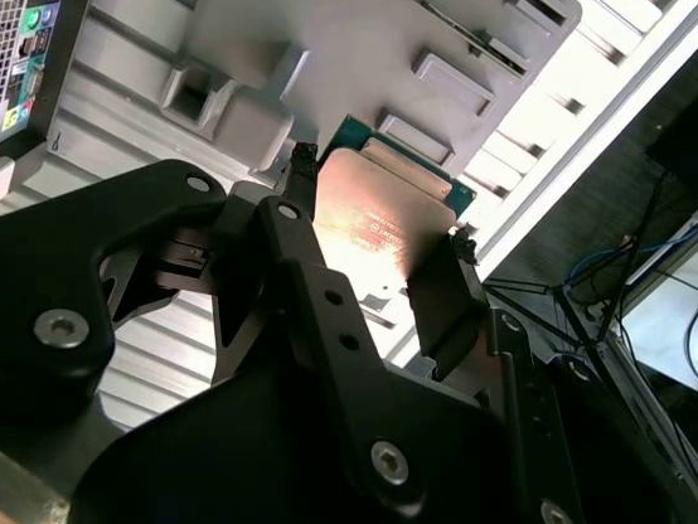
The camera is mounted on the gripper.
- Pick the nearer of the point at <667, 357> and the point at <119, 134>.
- The point at <119, 134>.
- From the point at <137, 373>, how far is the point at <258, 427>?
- 499mm.
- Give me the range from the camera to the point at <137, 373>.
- 512mm.
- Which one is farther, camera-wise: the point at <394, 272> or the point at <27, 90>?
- The point at <27, 90>.
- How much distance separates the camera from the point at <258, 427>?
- 67mm.
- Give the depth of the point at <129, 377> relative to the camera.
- 515mm.
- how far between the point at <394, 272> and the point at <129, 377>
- 448mm.
